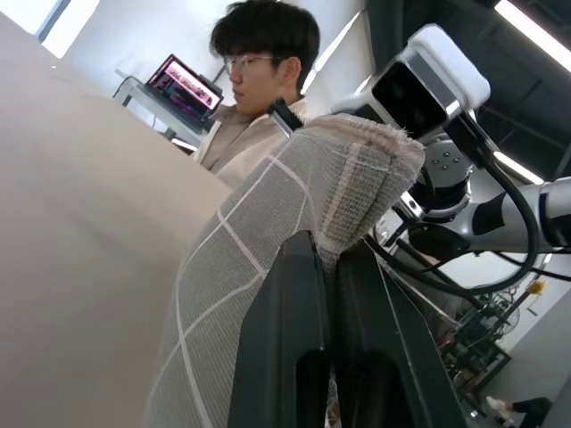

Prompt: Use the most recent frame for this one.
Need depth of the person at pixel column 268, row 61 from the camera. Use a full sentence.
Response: The distance between the lens and the person at pixel column 268, row 61 is 831 mm.

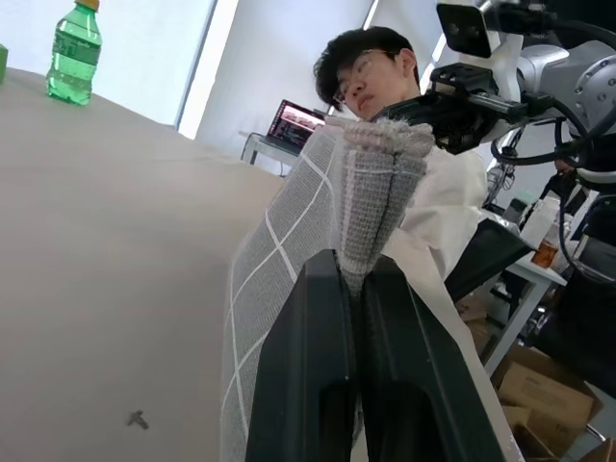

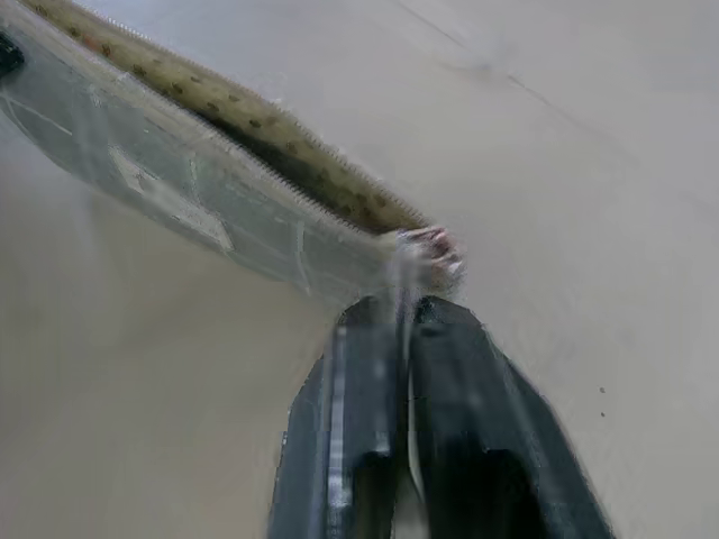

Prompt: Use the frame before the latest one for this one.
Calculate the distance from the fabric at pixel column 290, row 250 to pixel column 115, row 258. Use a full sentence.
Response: As the crow flies, the fabric at pixel column 290, row 250 to pixel column 115, row 258 is 135 mm.

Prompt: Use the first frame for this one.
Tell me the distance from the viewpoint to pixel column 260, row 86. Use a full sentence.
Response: The camera sees pixel column 260, row 86 at a depth of 843 mm.

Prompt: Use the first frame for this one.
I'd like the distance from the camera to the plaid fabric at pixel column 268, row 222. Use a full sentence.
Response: The camera is separated from the plaid fabric at pixel column 268, row 222 by 135 mm.

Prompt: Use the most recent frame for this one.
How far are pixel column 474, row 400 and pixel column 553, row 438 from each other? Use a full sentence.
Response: distance from pixel column 474, row 400 to pixel column 553, row 438 is roughly 12 mm

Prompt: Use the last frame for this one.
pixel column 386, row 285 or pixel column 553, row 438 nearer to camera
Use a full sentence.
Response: Measured from the camera, the closer of pixel column 386, row 285 and pixel column 553, row 438 is pixel column 553, row 438.

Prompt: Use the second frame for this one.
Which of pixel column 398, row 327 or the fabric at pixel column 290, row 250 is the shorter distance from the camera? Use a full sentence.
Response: Pixel column 398, row 327 and the fabric at pixel column 290, row 250 differ in depth, and the closer of them is pixel column 398, row 327.

